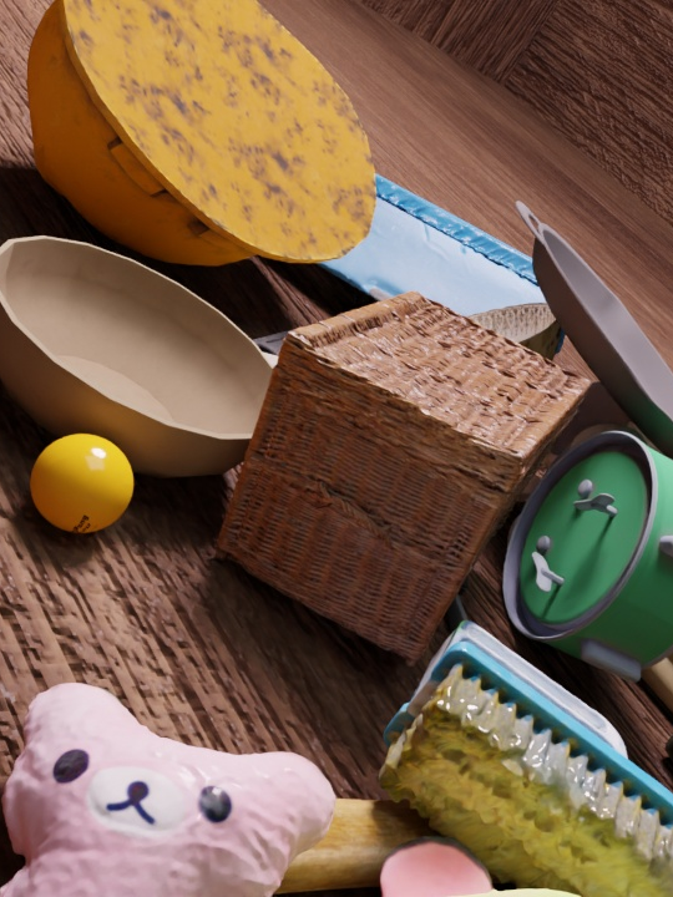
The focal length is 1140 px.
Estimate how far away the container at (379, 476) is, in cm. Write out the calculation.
Edges: (464, 315), (306, 607)
Actual span ≈ 16.4 cm
Apparent span = √((464 − 306)² + (607 − 315)²) = 332 px
Depth = focal length × actual span / apparent span = 1140 × 16.4 / 332 = 56.3 cm
